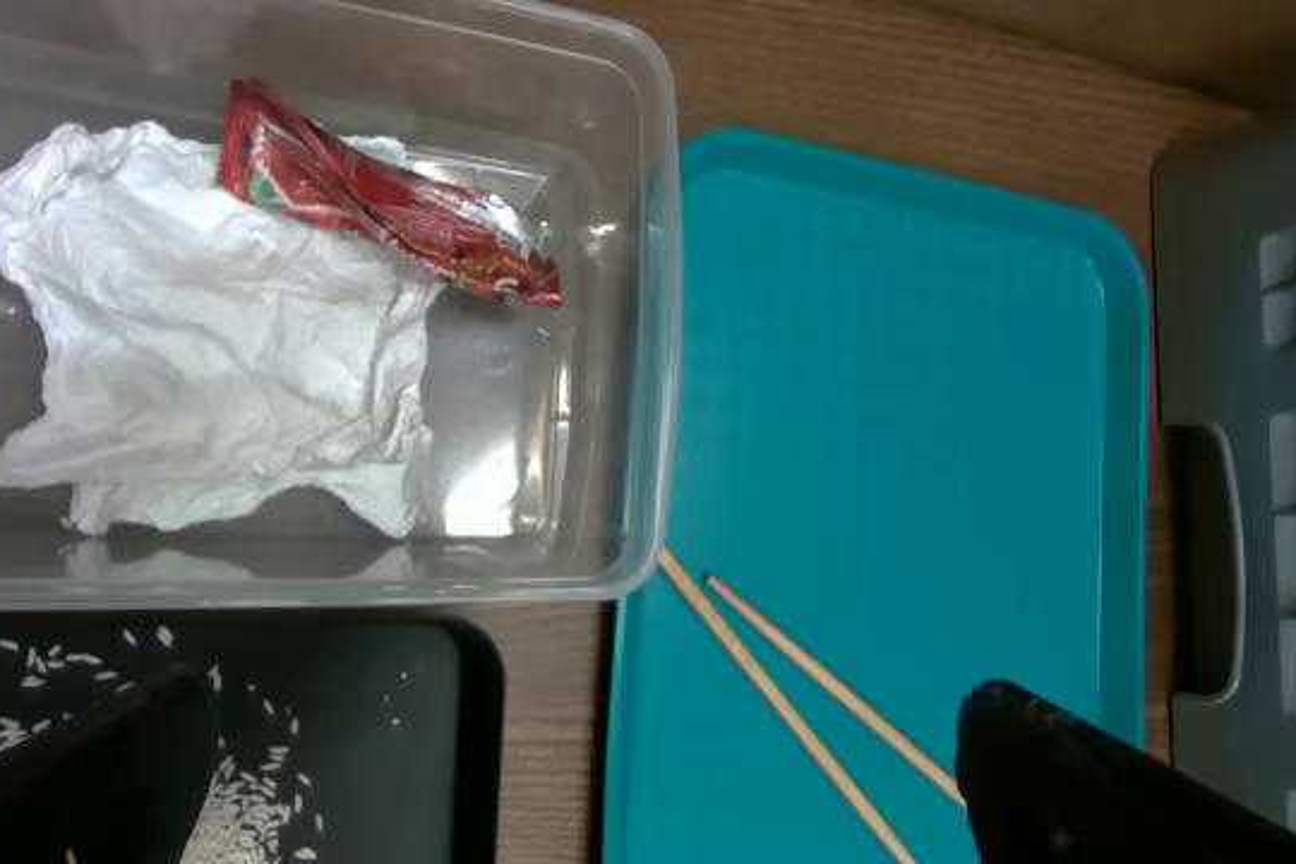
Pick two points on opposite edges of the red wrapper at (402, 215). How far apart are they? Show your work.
Real size ≈ 13.2 cm
Edges: (226, 128), (561, 295)
Size in the image = √((561 - 226)² + (295 - 128)²) = 374 px
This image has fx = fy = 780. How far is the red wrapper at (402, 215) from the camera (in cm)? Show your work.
Distance from the camera = focal length × real size / size in the image = 780 × 13.2 / 374 = 27.5 cm
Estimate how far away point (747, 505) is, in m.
0.367
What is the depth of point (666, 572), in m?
0.351
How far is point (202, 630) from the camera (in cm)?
29.3
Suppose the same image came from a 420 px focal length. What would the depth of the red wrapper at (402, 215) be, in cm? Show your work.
Distance from the camera = focal length × real size / size in the image = 420 × 13.2 / 374 = 14.8 cm
